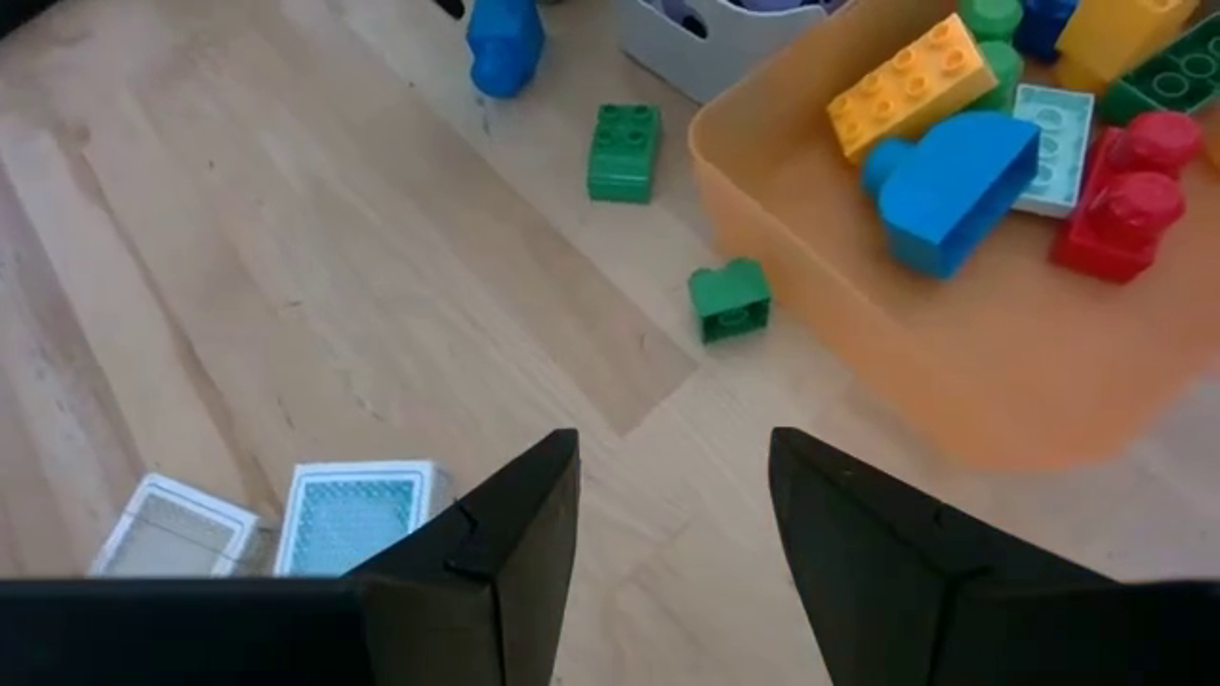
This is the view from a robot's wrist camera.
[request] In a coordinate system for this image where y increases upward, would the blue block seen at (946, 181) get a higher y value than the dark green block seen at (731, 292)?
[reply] Yes
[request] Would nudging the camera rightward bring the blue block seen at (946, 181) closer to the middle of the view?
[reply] Yes
